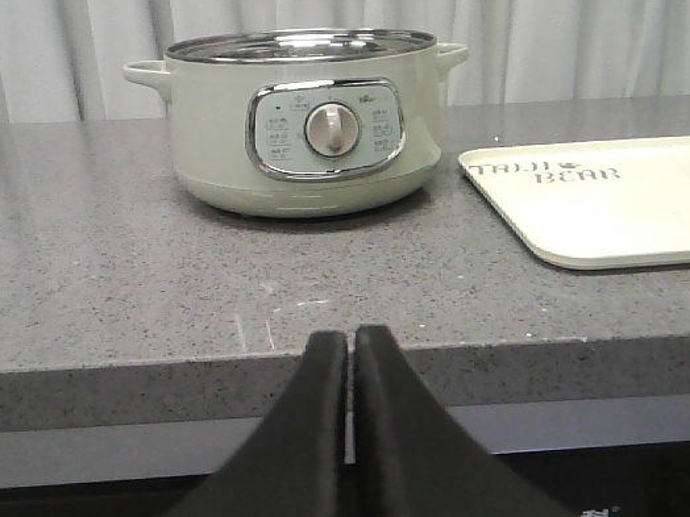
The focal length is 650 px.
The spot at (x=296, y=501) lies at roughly 2.7in from the camera.
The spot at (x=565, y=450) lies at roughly 16.2in from the camera.
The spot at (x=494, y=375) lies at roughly 14.6in from the camera.
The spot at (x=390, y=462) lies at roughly 3.1in from the camera.
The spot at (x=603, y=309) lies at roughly 15.4in from the camera.
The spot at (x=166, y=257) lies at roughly 19.0in from the camera.
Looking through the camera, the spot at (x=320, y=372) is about 3.9in away.
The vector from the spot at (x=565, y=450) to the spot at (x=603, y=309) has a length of 3.6in.
